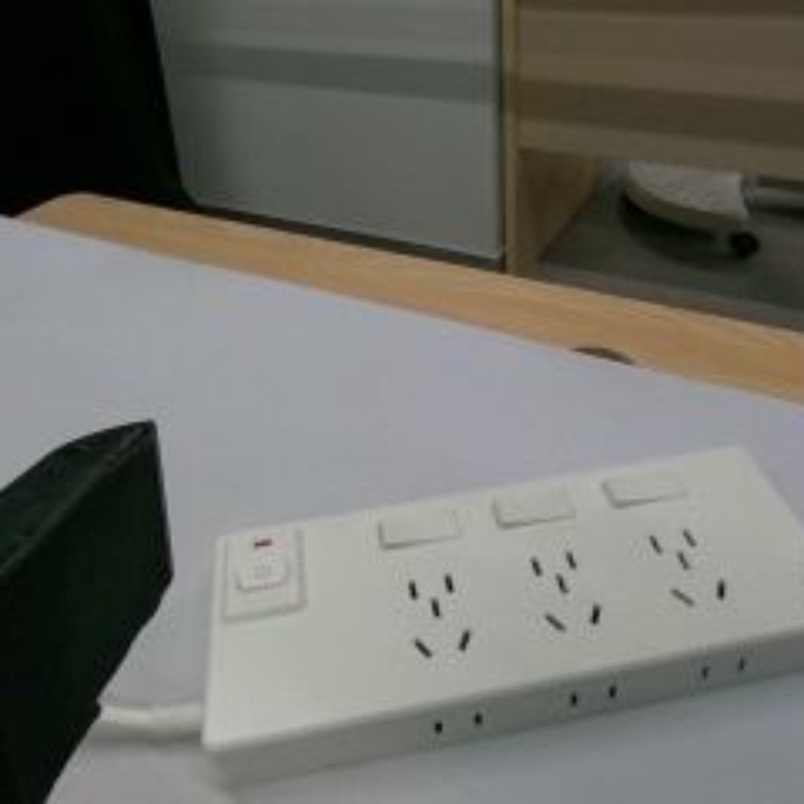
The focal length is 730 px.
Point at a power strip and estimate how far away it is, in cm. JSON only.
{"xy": [490, 611], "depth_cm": 24.2}
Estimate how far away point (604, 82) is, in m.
1.345
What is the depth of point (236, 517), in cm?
31.8
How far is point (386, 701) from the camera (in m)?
0.219
